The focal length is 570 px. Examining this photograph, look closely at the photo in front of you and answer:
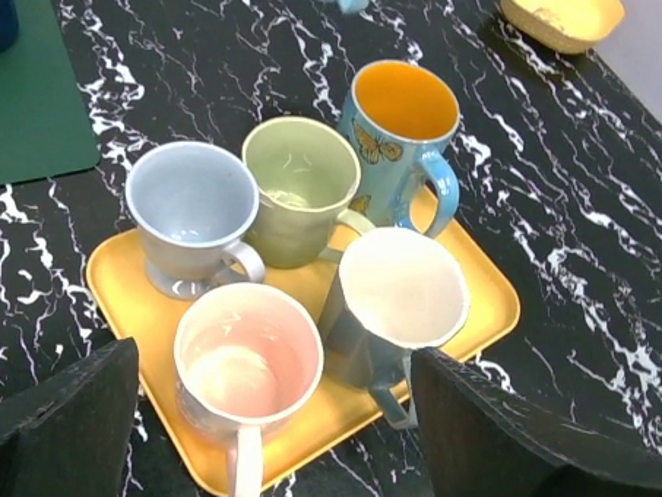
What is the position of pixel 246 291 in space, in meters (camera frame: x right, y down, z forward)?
(-0.052, 0.027, 0.346)

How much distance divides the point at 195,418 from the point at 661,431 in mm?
380

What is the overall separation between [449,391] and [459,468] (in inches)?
0.63

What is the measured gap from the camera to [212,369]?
0.40 meters

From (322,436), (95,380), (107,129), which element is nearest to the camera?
(95,380)

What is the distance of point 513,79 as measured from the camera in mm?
686

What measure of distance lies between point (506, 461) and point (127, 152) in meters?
0.47

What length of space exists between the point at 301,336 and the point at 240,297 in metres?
0.04

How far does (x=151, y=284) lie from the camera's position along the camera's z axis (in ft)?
1.40

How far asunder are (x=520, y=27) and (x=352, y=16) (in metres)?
0.21

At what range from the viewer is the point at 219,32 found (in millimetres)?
610

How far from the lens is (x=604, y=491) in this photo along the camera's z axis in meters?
0.07

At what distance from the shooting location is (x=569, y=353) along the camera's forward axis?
493 mm

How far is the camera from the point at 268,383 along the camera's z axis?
0.40 metres

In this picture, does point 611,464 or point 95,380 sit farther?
point 95,380

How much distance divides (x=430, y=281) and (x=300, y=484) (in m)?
0.16

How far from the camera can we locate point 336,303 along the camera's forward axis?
0.34 metres

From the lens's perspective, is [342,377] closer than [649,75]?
Yes

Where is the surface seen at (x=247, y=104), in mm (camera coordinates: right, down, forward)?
(-82, -140, 562)

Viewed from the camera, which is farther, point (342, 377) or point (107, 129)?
point (107, 129)

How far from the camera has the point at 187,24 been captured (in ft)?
1.99

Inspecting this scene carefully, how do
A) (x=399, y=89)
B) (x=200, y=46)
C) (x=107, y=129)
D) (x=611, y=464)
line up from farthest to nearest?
(x=200, y=46)
(x=107, y=129)
(x=399, y=89)
(x=611, y=464)

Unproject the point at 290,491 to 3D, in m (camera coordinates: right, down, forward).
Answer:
(-0.028, 0.164, 0.372)
